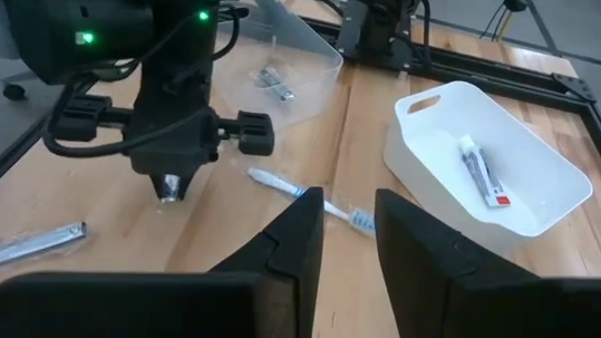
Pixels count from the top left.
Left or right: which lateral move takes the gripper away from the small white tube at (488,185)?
Left.

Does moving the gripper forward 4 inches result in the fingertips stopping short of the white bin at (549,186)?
Yep.

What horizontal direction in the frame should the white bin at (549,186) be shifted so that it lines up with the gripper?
Left.

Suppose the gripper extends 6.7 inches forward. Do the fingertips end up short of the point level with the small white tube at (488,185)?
Yep.

